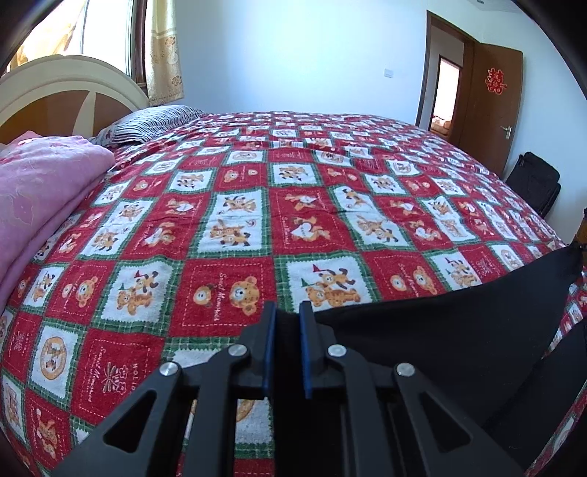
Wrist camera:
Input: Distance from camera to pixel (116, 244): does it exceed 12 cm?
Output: yes
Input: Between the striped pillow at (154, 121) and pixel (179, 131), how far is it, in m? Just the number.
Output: 0.185
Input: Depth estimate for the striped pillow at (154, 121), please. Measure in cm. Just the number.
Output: 72.0
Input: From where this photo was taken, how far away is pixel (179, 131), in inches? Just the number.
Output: 27.6
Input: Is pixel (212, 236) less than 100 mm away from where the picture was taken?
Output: no
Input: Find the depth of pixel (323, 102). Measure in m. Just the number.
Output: 1.780
